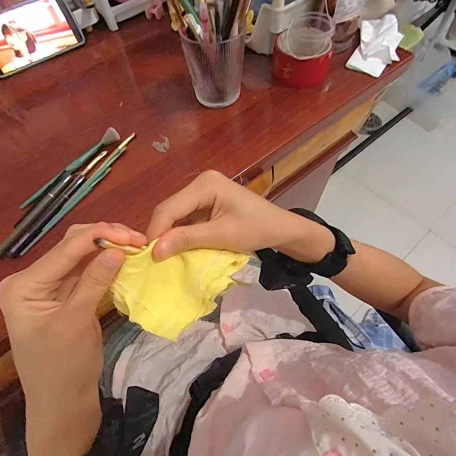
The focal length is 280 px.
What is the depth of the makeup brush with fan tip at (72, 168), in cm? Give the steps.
Edges: (23, 209), (115, 129)
Real size: about 16.4 cm
Size in the image = sqrt((115 - 23)^2 + (209 - 129)^2) = 122 px
Depth = focal length * real size / size in the image = 280 * 16.4 / 122 = 37.6 cm
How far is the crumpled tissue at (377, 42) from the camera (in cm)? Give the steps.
Edges: (391, 13), (368, 75)
Real size: about 11.1 cm
Size in the image = sqrt((391 - 368)^2 + (75 - 13)^2) = 66 px
Depth = focal length * real size / size in the image = 280 * 11.1 / 66 = 47.1 cm
